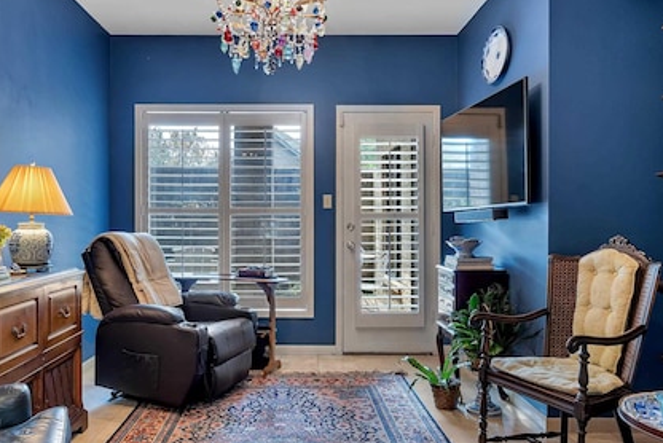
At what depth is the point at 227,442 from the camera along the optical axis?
2.80 metres

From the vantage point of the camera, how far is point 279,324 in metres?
4.73

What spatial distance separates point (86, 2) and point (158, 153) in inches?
50.8

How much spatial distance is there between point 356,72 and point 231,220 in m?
1.67

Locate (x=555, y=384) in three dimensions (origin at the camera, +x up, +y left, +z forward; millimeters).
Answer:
(-700, -957, 2359)

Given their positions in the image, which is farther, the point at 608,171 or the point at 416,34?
the point at 416,34

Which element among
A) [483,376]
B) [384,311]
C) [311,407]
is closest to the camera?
[483,376]

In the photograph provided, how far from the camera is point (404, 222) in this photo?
4710 mm

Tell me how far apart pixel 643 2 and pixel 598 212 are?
1171 millimetres

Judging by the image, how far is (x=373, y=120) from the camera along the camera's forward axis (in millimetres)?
4723

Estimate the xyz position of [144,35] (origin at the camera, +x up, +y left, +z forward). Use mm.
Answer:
(1599, 1617, 4669)

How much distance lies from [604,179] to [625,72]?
1.94 ft

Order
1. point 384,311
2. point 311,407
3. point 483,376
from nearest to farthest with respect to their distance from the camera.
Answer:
1. point 483,376
2. point 311,407
3. point 384,311

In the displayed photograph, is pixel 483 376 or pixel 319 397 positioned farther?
pixel 319 397

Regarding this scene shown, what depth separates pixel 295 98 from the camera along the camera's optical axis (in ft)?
15.4

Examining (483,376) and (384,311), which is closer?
(483,376)

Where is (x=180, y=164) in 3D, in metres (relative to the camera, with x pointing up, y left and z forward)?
(0.49, 1.31, 4.69)

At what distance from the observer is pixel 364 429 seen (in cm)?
299

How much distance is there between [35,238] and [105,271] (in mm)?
798

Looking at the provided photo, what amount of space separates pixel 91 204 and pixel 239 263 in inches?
50.6

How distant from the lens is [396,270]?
15.4 feet

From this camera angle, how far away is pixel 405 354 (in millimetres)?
4713

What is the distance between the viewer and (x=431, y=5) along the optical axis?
408cm
